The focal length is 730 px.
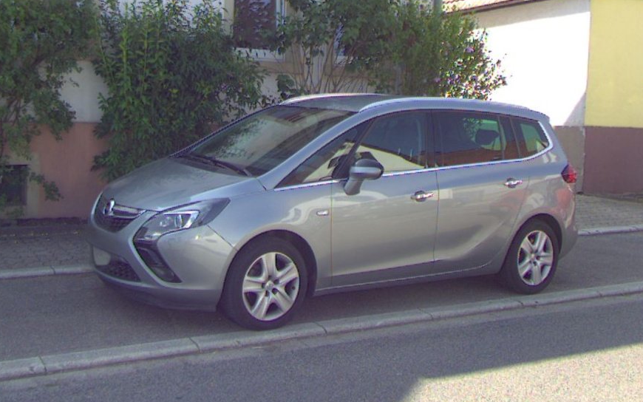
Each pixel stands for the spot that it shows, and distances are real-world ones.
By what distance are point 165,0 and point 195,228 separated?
4.67 m

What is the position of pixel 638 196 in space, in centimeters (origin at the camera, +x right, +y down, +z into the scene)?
(531, -12, 1332)

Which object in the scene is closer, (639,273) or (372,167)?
(372,167)

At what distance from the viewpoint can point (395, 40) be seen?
10.7m

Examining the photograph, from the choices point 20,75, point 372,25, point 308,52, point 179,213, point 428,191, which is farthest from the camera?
point 308,52

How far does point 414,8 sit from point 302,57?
99.7 inches

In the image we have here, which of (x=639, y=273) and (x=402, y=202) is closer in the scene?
(x=402, y=202)

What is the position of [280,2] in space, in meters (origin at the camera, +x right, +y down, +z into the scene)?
(-0.58, -2.66, 9.97)

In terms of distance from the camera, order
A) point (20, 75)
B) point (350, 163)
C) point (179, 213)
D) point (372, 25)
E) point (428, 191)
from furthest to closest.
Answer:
point (372, 25)
point (20, 75)
point (428, 191)
point (350, 163)
point (179, 213)

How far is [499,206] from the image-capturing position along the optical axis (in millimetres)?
6427

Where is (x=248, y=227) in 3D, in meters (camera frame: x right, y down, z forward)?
(-0.50, 0.17, 4.97)

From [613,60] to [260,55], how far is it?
7264mm

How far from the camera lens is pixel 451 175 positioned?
614cm

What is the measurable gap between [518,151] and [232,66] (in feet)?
11.3

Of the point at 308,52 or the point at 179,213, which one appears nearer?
the point at 179,213

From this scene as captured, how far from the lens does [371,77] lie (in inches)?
428

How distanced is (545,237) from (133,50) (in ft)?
15.5

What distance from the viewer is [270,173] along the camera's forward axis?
5.21 meters

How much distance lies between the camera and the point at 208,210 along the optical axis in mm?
4930

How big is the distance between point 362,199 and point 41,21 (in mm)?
4532

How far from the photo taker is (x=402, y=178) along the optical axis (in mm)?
5859

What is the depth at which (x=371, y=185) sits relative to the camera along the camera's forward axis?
18.5 ft

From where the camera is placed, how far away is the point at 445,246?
6.20 m
